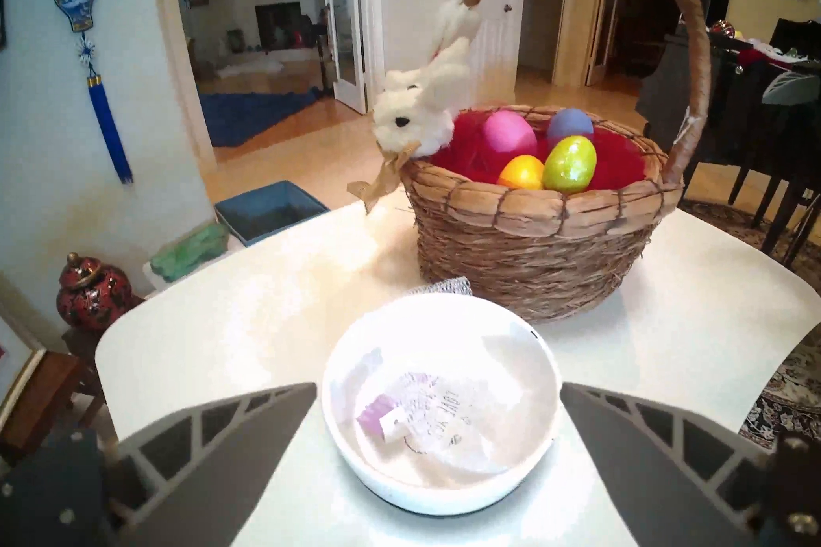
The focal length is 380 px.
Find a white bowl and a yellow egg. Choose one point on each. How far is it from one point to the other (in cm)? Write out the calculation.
White bowl: at (450, 336), depth ≈ 27.1 cm
Yellow egg: at (523, 173), depth ≈ 27.9 cm
Difference in the image plane ≈ 13.0 cm
Depth difference = 27.9 - 27.1 = 0.8 cm
Straight-line distance = √(difference in the image plane² + depth difference²) = √(13.0² + 0.8²) = 13.0 cm
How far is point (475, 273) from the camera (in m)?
0.302
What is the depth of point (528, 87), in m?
4.266
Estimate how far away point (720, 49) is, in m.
0.921
